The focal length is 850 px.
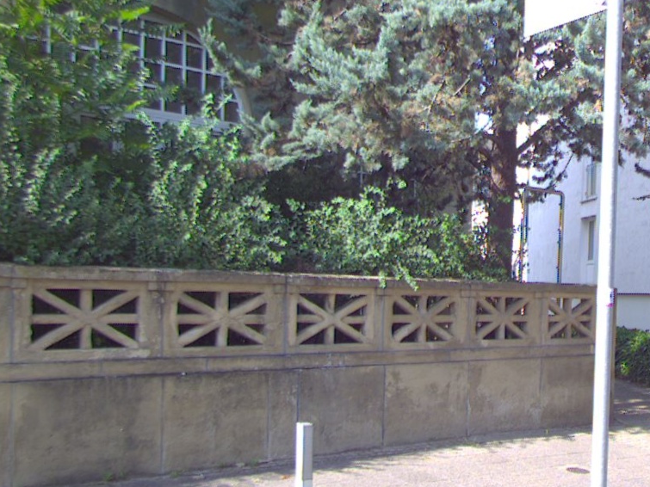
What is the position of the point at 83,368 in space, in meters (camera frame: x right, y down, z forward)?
(-1.54, 0.80, 5.88)

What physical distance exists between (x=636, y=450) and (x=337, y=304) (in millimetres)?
2882

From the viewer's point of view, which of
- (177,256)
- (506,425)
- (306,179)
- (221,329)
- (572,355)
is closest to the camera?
(177,256)

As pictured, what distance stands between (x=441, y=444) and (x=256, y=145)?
3225 millimetres

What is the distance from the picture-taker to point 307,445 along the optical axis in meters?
6.66

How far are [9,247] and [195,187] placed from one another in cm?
135

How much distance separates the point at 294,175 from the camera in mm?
9503

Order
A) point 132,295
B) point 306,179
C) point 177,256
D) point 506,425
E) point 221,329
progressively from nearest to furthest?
1. point 132,295
2. point 177,256
3. point 221,329
4. point 506,425
5. point 306,179

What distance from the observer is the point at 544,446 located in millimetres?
7038

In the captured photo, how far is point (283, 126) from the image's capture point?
28.0 ft

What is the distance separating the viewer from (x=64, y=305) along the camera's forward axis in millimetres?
5871

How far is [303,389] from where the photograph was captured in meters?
6.66

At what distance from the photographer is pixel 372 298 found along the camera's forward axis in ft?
23.1

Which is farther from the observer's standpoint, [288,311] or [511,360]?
[511,360]

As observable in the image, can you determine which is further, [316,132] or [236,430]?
[316,132]

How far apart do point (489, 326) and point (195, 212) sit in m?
2.83

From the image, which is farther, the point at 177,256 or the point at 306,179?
the point at 306,179

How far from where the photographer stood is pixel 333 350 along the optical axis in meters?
6.83

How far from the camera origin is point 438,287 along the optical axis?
24.2 ft

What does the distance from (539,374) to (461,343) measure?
1025mm

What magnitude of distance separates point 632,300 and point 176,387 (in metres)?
20.0

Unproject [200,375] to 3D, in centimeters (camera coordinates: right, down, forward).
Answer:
(-86, 90, 623)

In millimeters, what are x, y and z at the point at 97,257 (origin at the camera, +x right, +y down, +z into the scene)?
(-1503, 107, 6195)
